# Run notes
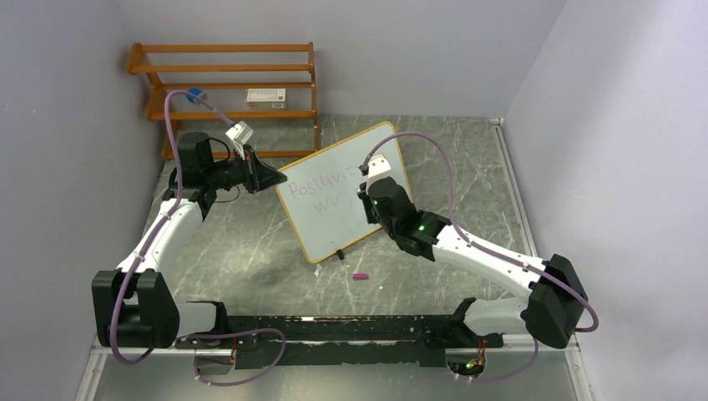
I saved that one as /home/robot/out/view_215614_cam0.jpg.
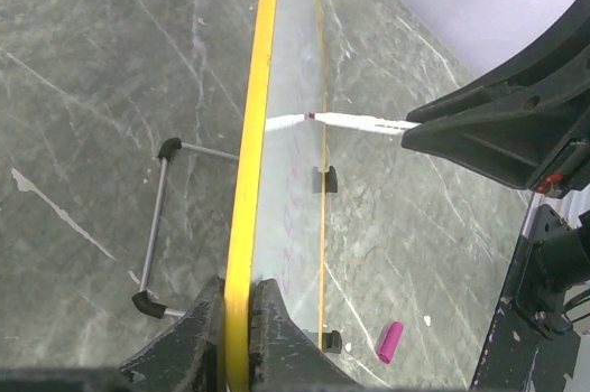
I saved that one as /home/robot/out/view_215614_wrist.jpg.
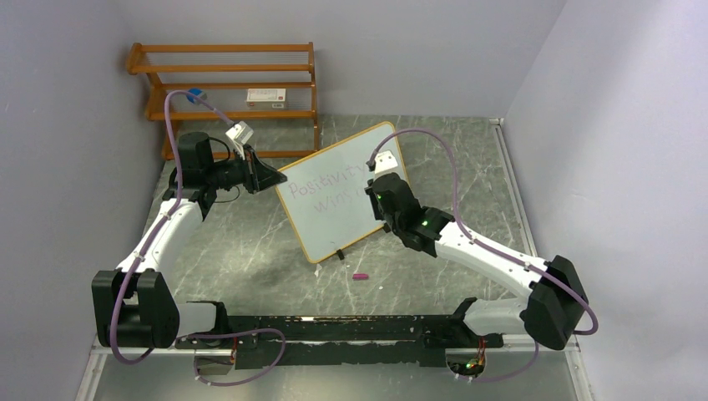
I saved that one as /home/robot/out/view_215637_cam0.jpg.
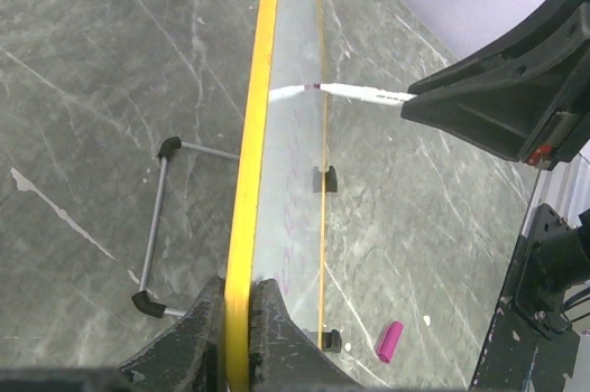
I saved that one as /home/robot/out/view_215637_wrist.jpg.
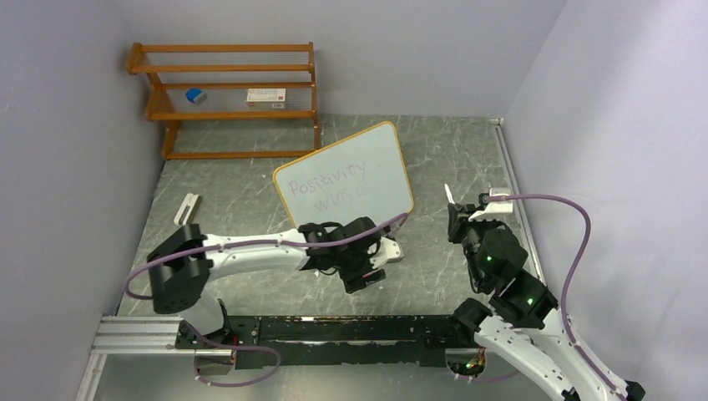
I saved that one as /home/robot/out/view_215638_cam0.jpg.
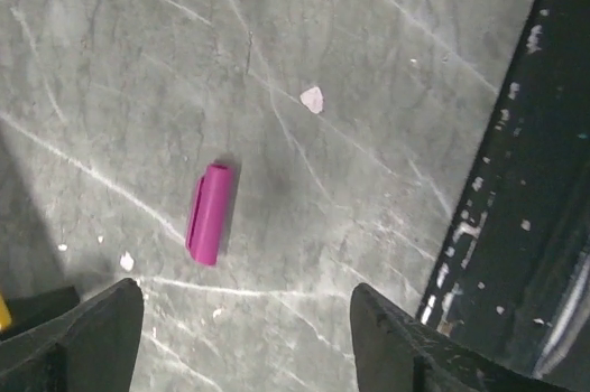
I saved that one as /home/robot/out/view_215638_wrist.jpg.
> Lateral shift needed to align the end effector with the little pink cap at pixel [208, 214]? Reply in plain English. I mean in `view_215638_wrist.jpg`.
Close to 1.8 centimetres left.
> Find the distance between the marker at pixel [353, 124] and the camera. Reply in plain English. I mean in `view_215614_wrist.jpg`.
Roughly 31.5 centimetres from the viewpoint.
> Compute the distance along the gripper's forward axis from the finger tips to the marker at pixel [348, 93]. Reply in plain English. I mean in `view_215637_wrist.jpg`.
20.9 centimetres.
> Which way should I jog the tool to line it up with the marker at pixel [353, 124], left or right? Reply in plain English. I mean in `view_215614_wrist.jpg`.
Right, no doubt.
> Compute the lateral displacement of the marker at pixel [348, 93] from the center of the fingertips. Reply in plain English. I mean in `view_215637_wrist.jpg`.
Around 6.2 centimetres right.
